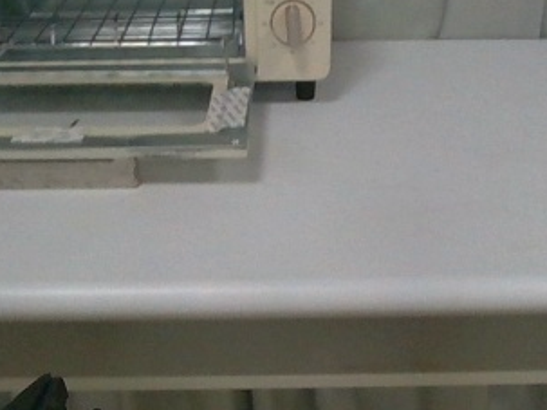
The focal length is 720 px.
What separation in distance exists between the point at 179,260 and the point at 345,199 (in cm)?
13.2

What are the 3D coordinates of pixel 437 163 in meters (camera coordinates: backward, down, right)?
(-0.567, -0.033, 0.129)

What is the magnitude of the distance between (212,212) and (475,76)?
353 millimetres

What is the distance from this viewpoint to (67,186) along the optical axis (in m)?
0.531

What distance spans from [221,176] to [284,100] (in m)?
0.143

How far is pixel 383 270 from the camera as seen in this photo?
17.57 inches

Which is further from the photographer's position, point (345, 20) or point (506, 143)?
point (345, 20)

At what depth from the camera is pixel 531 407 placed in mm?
963

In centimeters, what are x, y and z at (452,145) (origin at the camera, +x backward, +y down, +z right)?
(-58.9, -4.9, 14.6)

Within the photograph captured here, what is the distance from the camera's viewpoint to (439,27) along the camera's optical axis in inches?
30.78

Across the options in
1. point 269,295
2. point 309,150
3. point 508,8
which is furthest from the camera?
point 508,8

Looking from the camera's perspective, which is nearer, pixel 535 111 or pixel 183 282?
pixel 183 282

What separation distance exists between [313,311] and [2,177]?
26.0 centimetres

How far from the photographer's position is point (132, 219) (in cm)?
49.6

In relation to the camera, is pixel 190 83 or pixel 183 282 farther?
pixel 190 83

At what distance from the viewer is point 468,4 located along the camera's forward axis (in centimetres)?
76.3

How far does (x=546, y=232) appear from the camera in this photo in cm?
48.3

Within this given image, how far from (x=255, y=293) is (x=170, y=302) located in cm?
5.1

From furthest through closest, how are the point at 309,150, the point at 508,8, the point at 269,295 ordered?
1. the point at 508,8
2. the point at 309,150
3. the point at 269,295

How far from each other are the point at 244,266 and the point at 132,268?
0.071 metres

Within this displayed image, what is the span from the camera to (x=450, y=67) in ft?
2.419

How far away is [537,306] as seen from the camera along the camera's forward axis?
432mm

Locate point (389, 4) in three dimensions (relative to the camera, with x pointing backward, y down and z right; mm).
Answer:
(-767, -213, 123)
